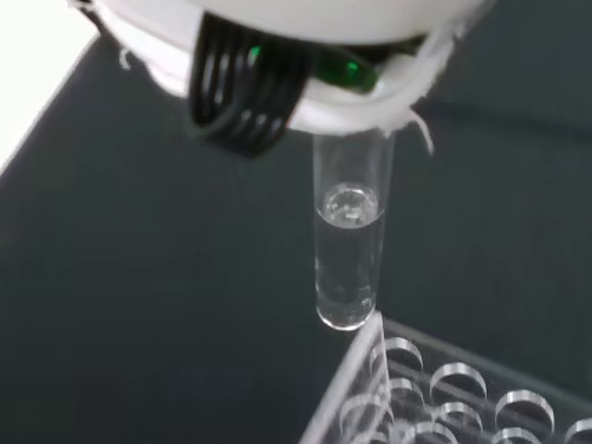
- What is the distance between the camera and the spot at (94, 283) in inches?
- 17.2 in
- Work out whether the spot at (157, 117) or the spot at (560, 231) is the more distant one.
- the spot at (157, 117)
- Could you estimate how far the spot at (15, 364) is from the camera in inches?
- 16.3 in
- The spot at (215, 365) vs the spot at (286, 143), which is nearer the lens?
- the spot at (215, 365)
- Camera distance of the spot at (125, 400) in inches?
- 15.6 in
